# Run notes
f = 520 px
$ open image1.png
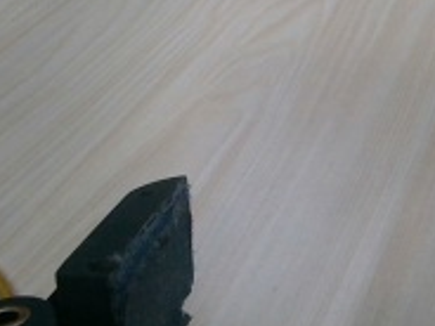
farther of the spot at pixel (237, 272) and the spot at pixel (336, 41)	the spot at pixel (336, 41)
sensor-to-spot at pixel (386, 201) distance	8.7 inches
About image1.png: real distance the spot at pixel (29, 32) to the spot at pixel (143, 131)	5.4 inches
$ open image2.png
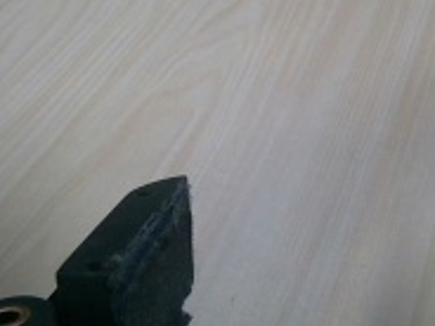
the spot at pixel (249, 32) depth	11.8 inches
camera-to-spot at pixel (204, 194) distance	9.0 inches
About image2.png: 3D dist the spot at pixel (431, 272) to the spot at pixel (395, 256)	0.6 inches
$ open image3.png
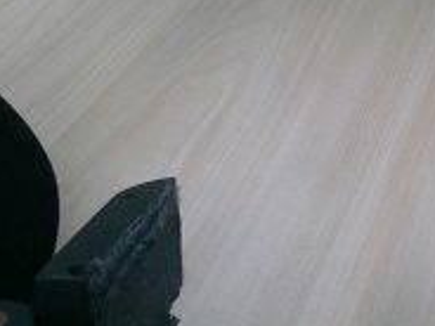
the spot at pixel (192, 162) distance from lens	9.5 inches
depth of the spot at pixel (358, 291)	7.2 inches
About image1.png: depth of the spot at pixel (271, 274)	8.2 inches
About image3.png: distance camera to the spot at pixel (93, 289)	2.8 inches
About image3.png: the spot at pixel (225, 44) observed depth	11.5 inches
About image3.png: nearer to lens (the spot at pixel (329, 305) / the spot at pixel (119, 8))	the spot at pixel (329, 305)
